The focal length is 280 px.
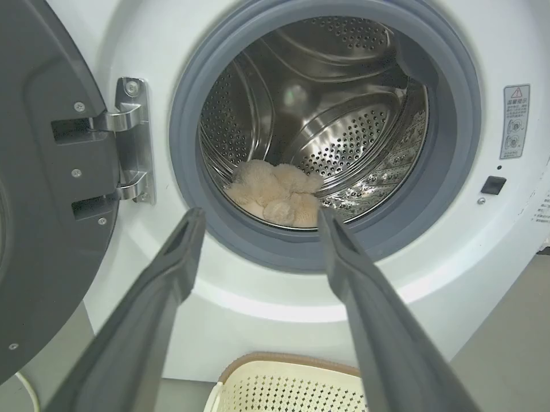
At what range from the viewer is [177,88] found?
27.6cm

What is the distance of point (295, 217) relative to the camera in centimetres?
50.8

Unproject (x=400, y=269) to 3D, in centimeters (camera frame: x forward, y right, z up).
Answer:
(39.7, 17.4, -8.9)

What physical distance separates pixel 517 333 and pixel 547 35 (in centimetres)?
82.7

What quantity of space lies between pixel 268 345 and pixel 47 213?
0.367 m

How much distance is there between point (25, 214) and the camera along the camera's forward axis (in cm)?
22.2

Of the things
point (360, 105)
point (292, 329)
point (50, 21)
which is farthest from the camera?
point (360, 105)

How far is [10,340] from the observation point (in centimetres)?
25.9

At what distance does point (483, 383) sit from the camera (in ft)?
2.052

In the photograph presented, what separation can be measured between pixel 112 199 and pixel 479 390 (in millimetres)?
805

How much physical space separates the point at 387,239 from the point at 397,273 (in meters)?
0.064

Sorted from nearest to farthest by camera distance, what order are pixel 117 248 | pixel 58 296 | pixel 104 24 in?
1. pixel 104 24
2. pixel 58 296
3. pixel 117 248

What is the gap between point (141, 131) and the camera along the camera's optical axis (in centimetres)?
28.8

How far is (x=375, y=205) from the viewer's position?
0.435 metres

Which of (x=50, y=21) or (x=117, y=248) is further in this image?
(x=117, y=248)

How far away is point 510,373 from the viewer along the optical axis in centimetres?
65.4

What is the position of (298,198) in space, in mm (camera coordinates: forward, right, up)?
(527, 42, 13)

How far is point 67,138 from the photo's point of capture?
22.7 centimetres

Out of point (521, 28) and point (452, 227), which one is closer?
point (521, 28)

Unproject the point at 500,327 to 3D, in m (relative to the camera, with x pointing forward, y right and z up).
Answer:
(0.767, 0.619, -0.336)

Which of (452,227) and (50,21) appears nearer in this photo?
(50,21)

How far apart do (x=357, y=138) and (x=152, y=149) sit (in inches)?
20.89

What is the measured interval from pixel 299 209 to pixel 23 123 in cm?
40.3
